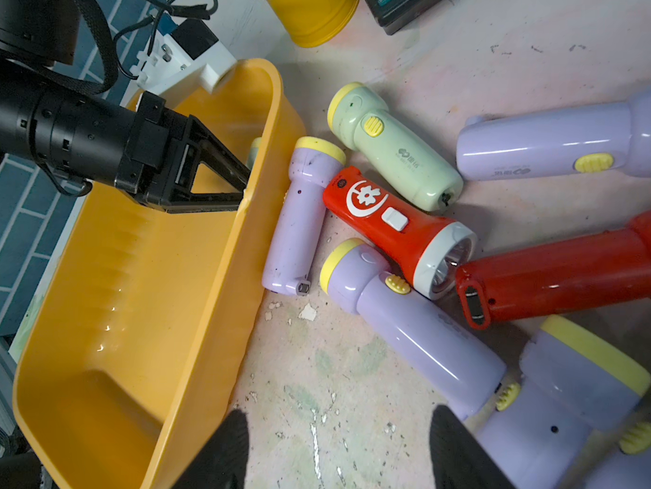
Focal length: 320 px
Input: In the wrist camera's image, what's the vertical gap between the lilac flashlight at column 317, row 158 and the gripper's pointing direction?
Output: Approximately 2.7 cm up.
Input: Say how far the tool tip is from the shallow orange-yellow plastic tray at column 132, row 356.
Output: 34.9 cm in a straight line.
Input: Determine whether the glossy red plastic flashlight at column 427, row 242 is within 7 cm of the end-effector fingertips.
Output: No.
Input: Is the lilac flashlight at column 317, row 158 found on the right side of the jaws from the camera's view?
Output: No.
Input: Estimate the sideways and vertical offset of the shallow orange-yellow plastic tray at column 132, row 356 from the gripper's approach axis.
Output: Shift 22.3 cm left and 18.1 cm down.
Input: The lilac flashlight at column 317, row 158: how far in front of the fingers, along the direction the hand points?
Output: 19.4 cm from the fingertips.
